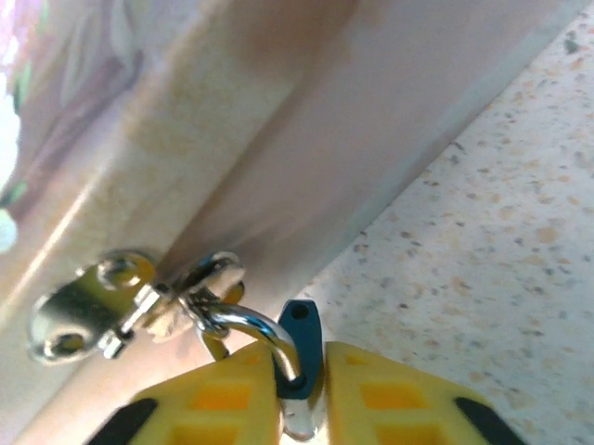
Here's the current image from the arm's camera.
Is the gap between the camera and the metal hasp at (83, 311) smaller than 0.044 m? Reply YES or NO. NO
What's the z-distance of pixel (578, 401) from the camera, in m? 0.082 m
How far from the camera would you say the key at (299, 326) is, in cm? 8.7 cm
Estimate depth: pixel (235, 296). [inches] 3.4 in
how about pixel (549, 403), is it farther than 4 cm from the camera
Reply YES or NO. YES
